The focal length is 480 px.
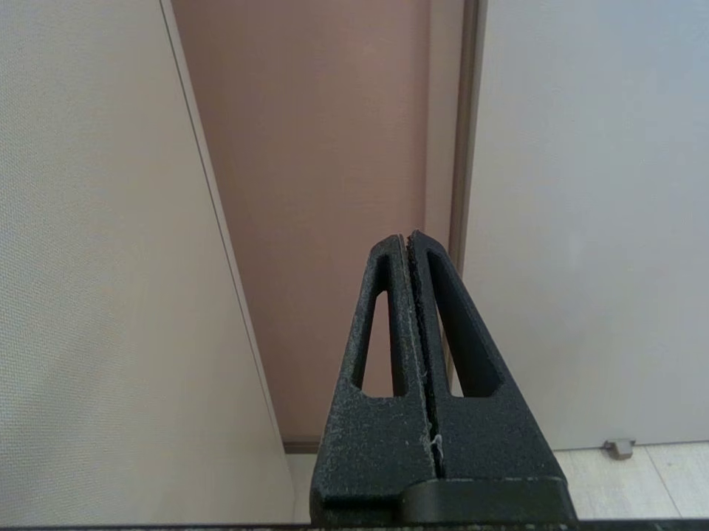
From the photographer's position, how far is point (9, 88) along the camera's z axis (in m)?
0.24

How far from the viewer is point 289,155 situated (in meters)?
0.59

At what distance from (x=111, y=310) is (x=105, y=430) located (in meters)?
0.08

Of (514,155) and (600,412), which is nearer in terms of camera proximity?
(514,155)

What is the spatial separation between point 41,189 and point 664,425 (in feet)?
3.10

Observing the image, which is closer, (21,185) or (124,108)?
(21,185)

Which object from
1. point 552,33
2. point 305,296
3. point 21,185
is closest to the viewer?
point 21,185

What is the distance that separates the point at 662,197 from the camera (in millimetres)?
558

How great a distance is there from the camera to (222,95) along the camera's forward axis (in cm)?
55.7

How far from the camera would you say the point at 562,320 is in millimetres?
674

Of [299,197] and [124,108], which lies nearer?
[124,108]

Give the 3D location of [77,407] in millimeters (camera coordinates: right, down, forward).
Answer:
(-165, 85, 288)

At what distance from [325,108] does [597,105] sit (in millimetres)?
296

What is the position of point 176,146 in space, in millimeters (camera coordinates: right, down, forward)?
(-166, -112, 453)

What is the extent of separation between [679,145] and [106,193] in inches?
22.41

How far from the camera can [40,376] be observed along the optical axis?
0.26 metres

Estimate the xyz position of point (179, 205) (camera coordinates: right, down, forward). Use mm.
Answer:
(-163, -56, 451)

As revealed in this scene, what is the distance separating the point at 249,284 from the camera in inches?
28.03

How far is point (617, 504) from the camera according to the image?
76.9 cm

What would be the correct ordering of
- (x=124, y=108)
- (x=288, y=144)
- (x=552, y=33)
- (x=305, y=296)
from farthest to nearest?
(x=305, y=296) > (x=288, y=144) > (x=552, y=33) > (x=124, y=108)

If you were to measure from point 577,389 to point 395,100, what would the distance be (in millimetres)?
540

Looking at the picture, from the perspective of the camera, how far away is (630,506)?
0.77m

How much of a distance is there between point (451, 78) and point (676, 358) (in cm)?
54.9
